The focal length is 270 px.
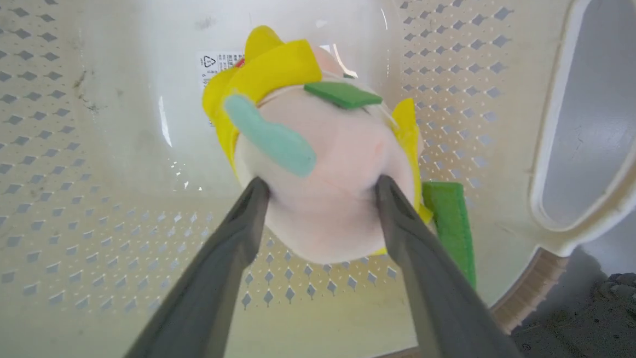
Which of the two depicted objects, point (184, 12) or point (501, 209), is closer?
point (501, 209)

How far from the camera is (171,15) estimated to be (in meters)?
0.203

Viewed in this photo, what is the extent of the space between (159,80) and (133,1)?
5.9 cm

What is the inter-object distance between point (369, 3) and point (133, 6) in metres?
0.182

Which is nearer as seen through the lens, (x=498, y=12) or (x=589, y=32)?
(x=498, y=12)

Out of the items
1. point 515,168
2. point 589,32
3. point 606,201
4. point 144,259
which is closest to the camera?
point 606,201

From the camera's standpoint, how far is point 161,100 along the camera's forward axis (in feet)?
0.737

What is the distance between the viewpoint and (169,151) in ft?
0.779

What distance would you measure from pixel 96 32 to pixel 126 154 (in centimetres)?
9.4

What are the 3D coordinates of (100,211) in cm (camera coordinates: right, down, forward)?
(-15.1, 2.3, 18.9)

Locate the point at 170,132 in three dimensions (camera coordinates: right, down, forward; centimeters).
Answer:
(-12.8, -4.0, 23.4)

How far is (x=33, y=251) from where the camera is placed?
14.6 cm

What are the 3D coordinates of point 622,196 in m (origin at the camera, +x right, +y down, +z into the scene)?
(0.113, 0.007, 0.091)

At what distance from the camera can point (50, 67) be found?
0.170 meters

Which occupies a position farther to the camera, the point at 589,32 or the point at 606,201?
the point at 589,32

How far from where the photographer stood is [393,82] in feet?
0.742

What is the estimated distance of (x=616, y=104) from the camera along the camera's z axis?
10.15 inches

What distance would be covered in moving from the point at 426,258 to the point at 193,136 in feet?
0.735

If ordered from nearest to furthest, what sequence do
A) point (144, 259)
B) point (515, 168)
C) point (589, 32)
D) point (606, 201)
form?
1. point (606, 201)
2. point (515, 168)
3. point (144, 259)
4. point (589, 32)

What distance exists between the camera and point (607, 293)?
0.339m

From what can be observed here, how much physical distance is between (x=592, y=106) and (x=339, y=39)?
27.7 cm

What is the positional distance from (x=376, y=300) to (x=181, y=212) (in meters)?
0.164

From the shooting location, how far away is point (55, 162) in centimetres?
17.5
